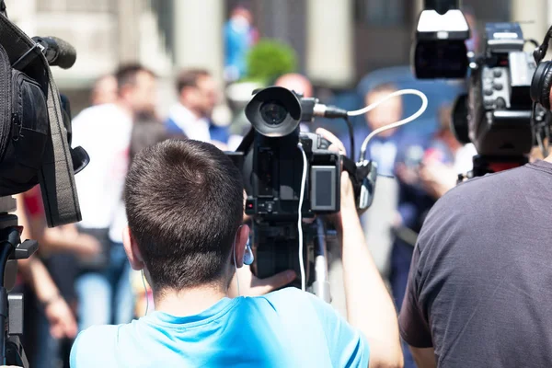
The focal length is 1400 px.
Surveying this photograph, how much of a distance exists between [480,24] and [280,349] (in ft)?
123

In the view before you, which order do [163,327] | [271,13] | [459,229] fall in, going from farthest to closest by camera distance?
[271,13]
[459,229]
[163,327]

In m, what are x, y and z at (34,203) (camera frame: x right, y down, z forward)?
(-1.29, 0.11, 7.46)

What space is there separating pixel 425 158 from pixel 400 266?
85cm

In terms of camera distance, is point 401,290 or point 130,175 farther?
point 401,290

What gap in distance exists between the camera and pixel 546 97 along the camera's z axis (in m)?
3.66

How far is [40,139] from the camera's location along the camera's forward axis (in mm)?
3222

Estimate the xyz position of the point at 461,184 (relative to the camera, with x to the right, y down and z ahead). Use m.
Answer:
(0.50, 0.00, 3.74)

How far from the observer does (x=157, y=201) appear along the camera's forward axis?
307 centimetres

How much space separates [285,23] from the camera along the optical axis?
36.4 meters

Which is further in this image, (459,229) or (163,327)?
(459,229)

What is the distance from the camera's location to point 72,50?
402cm

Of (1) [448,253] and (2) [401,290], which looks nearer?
(1) [448,253]

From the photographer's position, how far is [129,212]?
3145 mm

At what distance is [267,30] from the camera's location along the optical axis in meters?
36.0

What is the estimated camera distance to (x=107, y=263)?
8236 millimetres

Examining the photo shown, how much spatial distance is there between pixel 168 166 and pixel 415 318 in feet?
3.84

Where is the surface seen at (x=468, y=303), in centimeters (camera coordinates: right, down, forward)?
(49, 30, 356)

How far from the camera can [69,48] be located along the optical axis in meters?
3.97

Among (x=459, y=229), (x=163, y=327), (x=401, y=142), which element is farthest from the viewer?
(x=401, y=142)

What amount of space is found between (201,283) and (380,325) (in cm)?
53

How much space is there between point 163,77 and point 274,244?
69.8ft

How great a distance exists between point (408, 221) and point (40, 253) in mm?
2319
